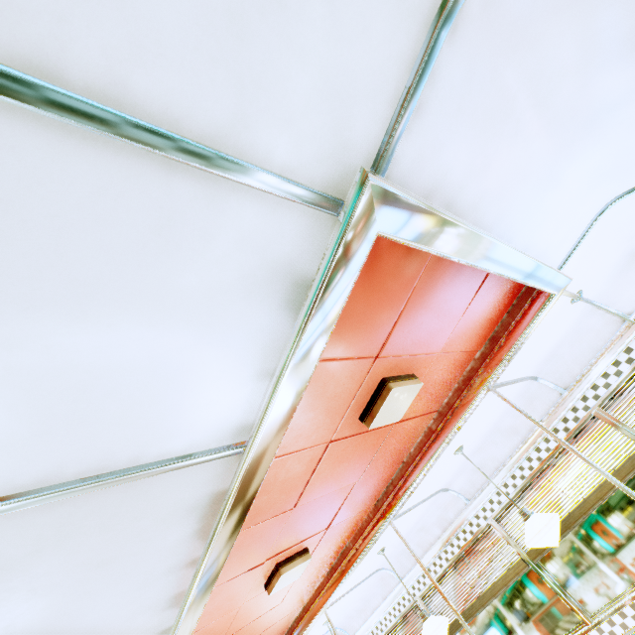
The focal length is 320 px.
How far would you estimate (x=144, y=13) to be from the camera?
0.52 metres

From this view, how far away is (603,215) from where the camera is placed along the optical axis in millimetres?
2158

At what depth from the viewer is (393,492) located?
3.15 metres

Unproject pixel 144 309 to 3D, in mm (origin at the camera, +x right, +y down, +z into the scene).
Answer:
(-427, -21, 783)

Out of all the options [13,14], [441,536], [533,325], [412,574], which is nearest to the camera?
[13,14]

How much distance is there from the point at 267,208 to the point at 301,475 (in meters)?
1.78

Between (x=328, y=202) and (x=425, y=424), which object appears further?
(x=425, y=424)

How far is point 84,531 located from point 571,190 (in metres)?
2.65

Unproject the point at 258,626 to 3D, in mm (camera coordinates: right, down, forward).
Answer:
(-638, 3340, 3432)

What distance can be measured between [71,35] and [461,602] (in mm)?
6543

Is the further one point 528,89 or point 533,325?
point 533,325

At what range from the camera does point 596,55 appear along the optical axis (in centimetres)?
105

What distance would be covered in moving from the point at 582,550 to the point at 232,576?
388cm

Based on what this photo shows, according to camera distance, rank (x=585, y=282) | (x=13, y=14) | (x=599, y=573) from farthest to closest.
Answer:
(x=599, y=573) → (x=585, y=282) → (x=13, y=14)

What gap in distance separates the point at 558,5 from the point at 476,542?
18.0ft

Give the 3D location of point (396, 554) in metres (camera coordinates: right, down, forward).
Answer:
(1.25, 3.76, 5.05)

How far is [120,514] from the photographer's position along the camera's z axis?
1.13 metres

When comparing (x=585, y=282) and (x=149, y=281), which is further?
(x=585, y=282)

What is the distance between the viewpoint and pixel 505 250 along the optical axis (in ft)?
4.77

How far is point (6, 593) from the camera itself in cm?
104

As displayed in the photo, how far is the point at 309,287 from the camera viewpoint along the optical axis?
104cm

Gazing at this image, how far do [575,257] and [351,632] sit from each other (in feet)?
24.0

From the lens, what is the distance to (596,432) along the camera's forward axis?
352 centimetres
